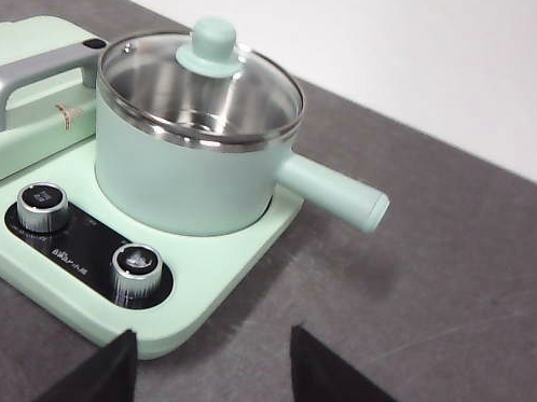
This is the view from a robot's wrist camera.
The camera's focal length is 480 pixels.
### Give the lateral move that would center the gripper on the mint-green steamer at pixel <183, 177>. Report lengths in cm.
Left: 2.0 cm.

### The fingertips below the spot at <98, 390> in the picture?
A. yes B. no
B

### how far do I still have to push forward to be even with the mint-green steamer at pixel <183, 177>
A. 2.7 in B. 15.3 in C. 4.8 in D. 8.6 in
D

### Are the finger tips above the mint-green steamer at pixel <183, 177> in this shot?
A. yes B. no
B

